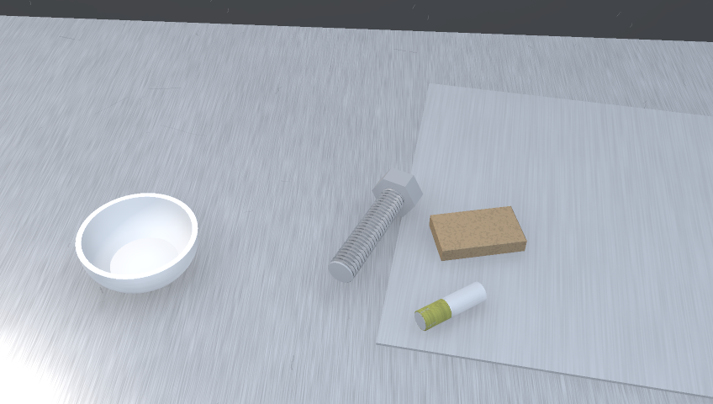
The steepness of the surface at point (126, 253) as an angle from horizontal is 0°.
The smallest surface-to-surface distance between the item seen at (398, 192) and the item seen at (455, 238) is 13 millimetres.
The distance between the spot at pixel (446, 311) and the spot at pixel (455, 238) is 67 millimetres.
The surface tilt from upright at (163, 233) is 46°.
